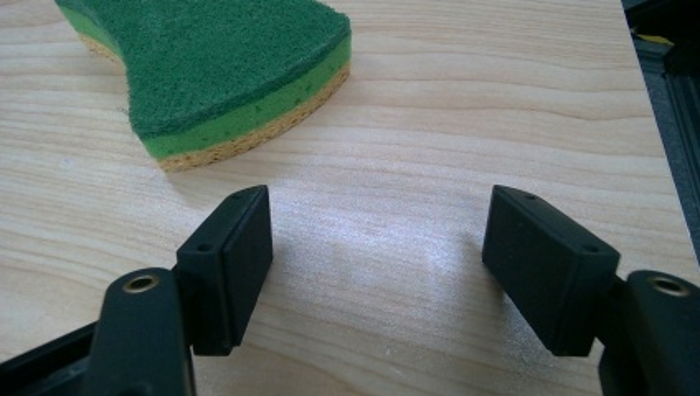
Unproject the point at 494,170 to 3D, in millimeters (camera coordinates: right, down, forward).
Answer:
(50, -9, 123)

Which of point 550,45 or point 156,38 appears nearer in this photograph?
point 156,38

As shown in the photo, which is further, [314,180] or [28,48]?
[28,48]

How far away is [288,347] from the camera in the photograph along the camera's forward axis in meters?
0.096

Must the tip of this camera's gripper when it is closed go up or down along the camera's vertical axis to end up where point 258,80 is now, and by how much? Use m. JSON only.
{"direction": "up", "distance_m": 0.042}

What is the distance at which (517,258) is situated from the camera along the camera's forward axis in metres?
0.079

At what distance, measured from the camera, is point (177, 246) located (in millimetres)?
109

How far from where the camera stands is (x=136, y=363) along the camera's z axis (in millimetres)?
46

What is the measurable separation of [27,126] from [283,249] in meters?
0.109

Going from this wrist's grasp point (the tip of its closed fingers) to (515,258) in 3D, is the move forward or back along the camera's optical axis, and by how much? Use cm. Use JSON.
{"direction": "back", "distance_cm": 3.3}

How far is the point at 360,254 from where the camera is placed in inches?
4.27

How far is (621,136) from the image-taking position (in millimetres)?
129

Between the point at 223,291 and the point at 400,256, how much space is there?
5.8 centimetres

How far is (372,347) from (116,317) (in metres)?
0.063

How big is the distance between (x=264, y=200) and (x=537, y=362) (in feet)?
0.270

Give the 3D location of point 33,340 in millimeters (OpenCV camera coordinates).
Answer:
(-86, 39, 97)

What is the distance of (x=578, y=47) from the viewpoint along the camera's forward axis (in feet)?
0.498

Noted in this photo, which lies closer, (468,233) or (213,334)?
(213,334)

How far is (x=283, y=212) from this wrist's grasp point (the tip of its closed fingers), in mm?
30

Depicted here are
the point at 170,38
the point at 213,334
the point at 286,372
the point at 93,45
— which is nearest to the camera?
the point at 213,334

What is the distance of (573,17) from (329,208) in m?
0.145

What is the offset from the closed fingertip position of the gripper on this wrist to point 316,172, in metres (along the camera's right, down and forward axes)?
(-0.020, -0.015, 0.010)

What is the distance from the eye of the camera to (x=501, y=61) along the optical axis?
5.82 inches

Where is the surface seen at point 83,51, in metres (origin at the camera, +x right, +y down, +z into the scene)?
(-0.112, -0.062, 0.150)

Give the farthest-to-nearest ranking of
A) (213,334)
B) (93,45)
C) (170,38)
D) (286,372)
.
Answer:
(93,45), (170,38), (286,372), (213,334)

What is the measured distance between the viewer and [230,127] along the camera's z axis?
11.3 centimetres

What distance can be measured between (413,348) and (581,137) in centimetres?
9.7
